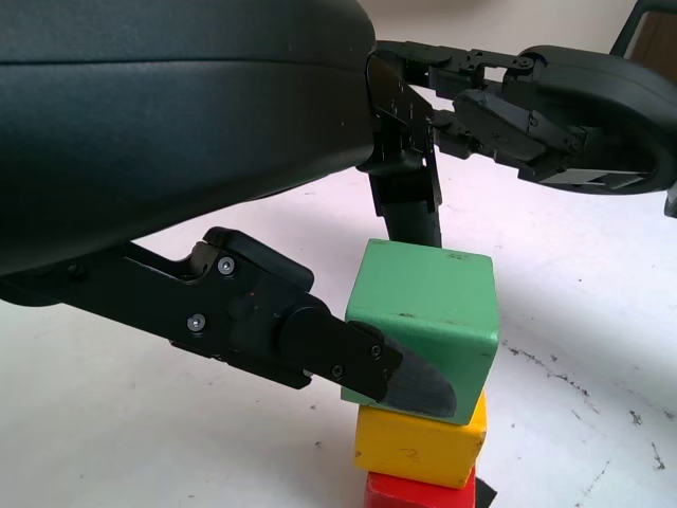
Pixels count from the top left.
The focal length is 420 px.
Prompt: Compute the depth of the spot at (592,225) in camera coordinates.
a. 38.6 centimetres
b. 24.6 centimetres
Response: a

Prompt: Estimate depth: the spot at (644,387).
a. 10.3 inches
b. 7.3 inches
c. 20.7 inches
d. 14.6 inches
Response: a

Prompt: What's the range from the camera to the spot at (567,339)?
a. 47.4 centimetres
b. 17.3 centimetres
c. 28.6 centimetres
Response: c

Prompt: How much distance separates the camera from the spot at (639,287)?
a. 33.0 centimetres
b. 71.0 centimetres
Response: a

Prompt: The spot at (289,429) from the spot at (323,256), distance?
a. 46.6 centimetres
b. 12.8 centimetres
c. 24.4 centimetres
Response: b

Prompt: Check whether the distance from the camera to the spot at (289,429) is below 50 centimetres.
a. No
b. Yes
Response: b

